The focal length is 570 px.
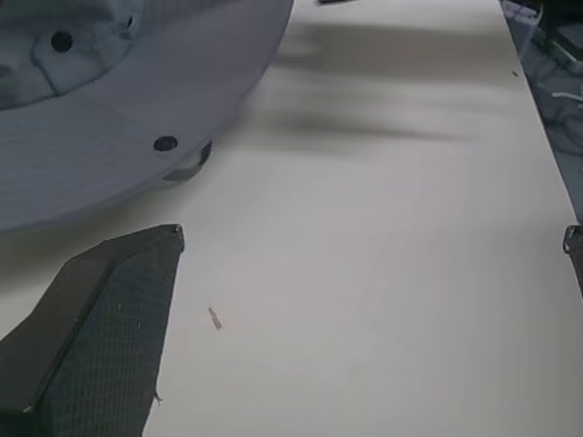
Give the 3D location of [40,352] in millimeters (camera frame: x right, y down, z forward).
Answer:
(-27, 14, 63)

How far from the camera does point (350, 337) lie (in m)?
0.25

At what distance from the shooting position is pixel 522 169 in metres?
0.32

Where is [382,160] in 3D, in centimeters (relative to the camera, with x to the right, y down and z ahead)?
(4.9, -3.1, 30.3)

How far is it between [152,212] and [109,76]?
0.254 ft

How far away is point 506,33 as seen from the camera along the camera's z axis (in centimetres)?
38.2

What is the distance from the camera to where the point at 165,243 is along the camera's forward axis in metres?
0.09

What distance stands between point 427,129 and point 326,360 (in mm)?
150

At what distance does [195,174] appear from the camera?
11.03 inches

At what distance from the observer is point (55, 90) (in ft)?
0.92

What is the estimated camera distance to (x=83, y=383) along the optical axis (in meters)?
0.07

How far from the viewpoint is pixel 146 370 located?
84 millimetres

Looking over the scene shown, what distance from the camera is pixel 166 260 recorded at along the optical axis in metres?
0.09

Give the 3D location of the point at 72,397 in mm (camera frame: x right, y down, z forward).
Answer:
(-24, 20, 63)
